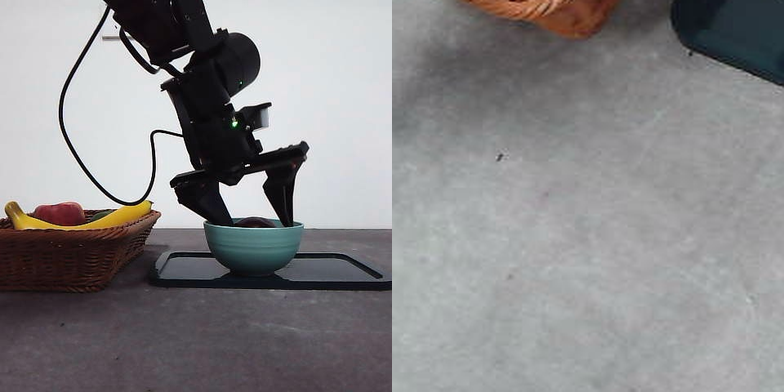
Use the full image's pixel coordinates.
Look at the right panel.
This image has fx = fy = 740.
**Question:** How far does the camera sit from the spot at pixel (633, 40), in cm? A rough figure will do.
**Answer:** 43cm

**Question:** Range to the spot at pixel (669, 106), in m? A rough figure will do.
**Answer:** 0.40m

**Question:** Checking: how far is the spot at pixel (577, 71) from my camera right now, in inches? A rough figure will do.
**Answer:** 17in

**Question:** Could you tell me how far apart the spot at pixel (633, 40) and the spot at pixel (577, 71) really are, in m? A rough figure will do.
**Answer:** 0.04m

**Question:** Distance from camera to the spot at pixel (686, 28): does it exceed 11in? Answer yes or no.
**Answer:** Yes

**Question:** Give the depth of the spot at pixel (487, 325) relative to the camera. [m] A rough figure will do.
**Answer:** 0.38m

